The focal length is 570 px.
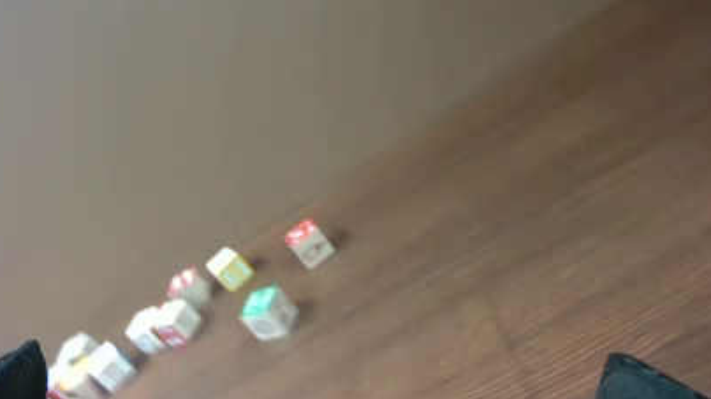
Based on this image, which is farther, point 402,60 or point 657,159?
point 402,60

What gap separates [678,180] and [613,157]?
0.182ft

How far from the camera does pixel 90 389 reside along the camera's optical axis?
54.6 cm

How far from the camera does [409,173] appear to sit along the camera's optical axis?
557 mm

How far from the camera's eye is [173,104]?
1.884 feet

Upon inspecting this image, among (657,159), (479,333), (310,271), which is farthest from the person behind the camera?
(310,271)

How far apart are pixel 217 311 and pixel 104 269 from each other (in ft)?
0.581

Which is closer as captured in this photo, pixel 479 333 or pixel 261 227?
pixel 479 333

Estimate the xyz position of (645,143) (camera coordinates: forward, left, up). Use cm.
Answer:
(40.1, -19.8, 3.9)

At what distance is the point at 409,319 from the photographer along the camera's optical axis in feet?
1.293

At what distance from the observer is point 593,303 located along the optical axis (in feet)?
1.053

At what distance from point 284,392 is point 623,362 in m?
0.342

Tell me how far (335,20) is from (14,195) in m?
0.386

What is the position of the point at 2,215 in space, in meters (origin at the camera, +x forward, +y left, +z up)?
(0.593, 0.381, -0.017)

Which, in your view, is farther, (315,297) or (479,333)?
(315,297)

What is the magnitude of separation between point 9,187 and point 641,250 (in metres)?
0.585

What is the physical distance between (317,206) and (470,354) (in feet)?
1.005

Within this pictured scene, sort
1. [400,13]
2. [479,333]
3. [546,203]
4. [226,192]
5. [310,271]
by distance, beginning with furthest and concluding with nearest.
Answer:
1. [226,192]
2. [400,13]
3. [310,271]
4. [546,203]
5. [479,333]

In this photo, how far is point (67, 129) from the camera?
1.859 ft

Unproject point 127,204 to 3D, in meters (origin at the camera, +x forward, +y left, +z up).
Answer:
(0.611, 0.250, -0.006)

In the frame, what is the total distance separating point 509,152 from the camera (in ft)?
1.605

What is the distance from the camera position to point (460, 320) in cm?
36.6

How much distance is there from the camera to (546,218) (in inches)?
15.64
